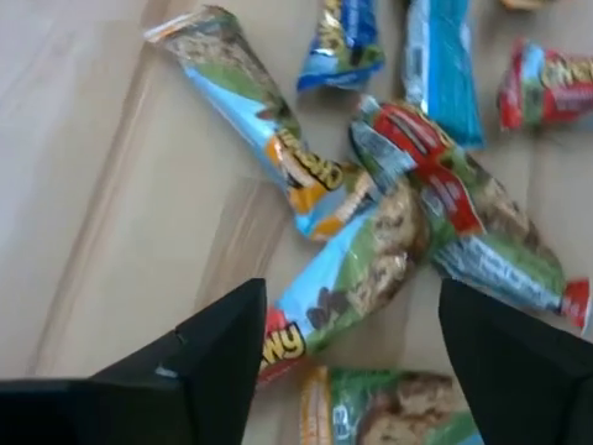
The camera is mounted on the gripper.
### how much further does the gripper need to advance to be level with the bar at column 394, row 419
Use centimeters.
1.2 cm.

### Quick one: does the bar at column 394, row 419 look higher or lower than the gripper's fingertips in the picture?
Lower.

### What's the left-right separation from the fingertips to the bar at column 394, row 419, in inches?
Right 0.7 in.

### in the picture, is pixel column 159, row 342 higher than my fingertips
No.

